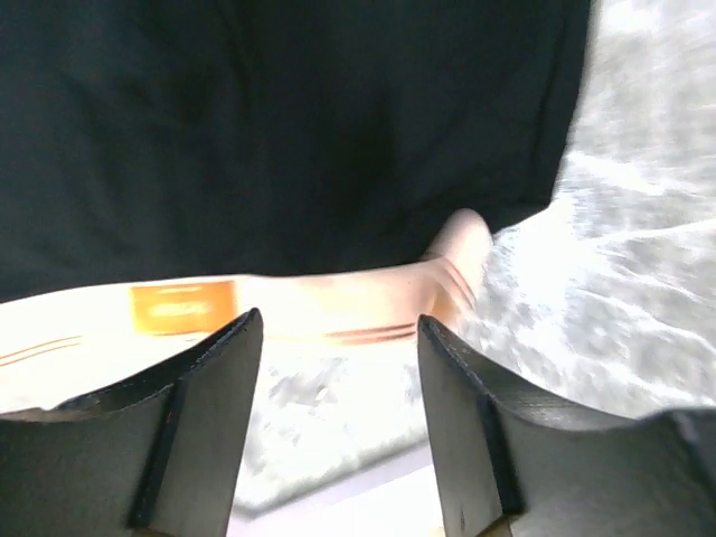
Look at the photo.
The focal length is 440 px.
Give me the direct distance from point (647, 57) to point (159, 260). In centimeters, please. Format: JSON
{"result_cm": 22.3}

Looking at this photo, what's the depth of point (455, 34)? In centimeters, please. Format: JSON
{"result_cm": 16.7}

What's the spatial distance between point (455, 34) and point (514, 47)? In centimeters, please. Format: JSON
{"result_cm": 2.3}

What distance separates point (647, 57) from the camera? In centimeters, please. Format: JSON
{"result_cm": 16.3}

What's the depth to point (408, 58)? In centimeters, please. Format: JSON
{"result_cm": 17.2}

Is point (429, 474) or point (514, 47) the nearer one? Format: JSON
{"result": "point (514, 47)"}

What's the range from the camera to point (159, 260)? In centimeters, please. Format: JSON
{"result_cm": 20.9}

